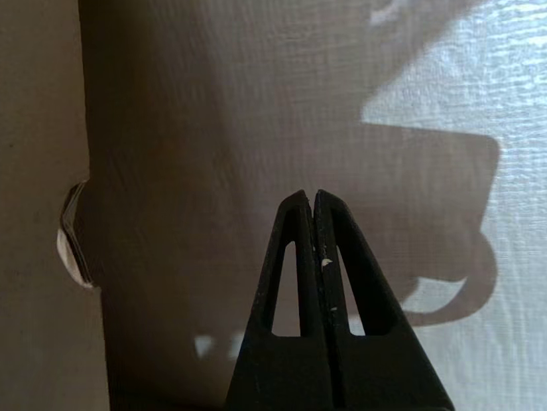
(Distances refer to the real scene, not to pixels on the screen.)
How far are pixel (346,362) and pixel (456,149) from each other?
11.7 centimeters.
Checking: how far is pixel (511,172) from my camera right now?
16.3 centimeters.
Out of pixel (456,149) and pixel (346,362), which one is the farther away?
Pixel (456,149).
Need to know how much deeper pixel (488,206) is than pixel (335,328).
8.2 centimeters.
